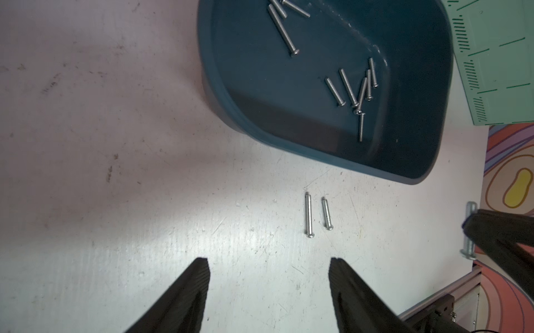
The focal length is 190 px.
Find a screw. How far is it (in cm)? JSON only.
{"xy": [342, 102], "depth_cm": 20.2}
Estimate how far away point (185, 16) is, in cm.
13.4
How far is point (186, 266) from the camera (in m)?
0.147
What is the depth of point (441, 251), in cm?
37.2
